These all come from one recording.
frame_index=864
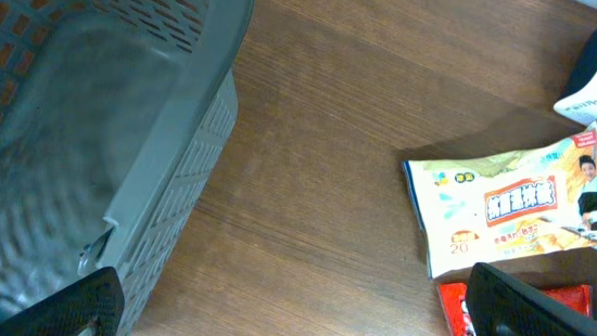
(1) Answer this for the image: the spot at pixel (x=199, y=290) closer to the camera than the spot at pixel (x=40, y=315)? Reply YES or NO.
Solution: NO
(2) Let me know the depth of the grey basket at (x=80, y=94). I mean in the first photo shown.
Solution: 399 millimeters
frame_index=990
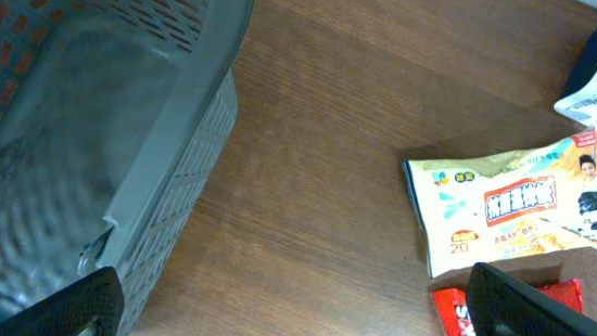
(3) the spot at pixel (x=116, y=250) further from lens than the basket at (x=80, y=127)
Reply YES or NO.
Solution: NO
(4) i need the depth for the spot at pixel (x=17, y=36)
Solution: 354 millimeters
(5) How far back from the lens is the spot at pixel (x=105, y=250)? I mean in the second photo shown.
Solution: 138 millimeters
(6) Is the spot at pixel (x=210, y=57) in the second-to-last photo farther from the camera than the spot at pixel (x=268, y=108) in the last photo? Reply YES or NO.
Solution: NO
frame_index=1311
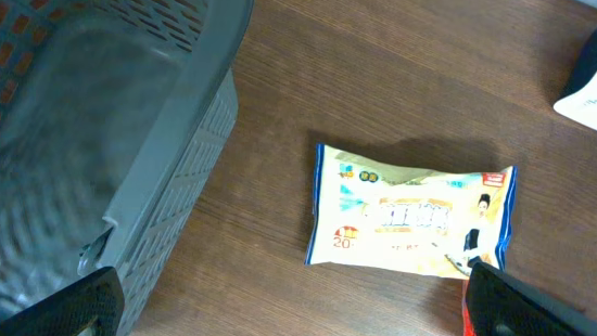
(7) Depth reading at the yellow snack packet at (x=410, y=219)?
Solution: 385 millimeters
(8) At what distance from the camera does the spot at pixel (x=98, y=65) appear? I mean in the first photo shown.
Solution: 400 millimeters
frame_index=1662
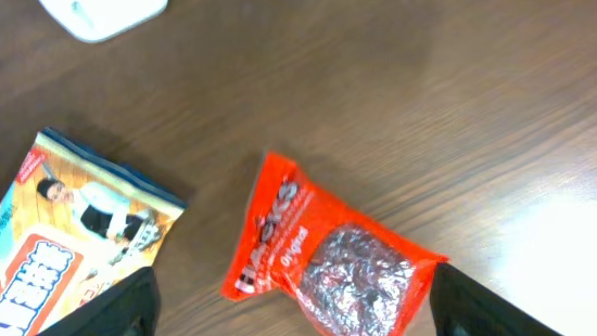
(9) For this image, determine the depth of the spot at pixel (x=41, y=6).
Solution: 323 millimeters
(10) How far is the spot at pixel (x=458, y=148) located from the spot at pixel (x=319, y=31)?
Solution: 155 millimeters
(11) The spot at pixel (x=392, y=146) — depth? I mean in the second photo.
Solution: 423 millimeters
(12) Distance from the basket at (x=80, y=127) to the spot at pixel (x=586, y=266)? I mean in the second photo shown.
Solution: 615 millimeters
